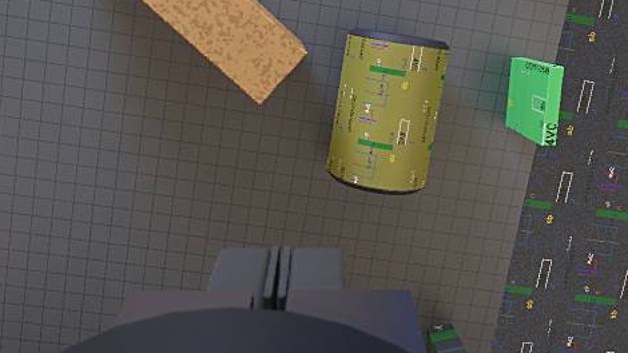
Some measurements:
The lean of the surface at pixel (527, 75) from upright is 0 degrees.
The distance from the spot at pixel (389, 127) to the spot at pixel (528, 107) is 113 millimetres.
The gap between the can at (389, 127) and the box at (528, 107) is 62 millimetres.
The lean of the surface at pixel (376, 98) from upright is 66 degrees.
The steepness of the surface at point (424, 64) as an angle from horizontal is 22 degrees.
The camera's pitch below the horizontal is 74 degrees.
